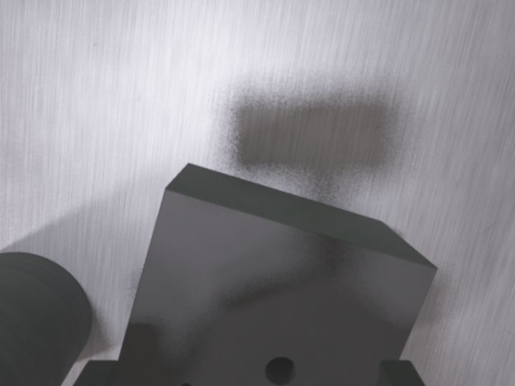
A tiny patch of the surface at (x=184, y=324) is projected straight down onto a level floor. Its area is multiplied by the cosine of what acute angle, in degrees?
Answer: 0
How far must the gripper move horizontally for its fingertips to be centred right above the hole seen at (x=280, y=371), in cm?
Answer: 2.0
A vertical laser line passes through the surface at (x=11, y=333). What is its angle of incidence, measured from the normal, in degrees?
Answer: 89
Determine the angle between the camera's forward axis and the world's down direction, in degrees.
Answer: 12
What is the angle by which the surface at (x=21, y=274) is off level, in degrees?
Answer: 89
